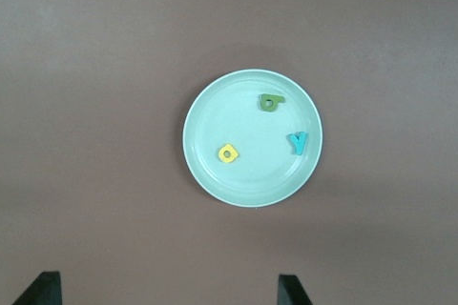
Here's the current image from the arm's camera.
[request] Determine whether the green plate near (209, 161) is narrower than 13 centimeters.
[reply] nope
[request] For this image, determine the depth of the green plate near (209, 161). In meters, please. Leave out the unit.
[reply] 0.550
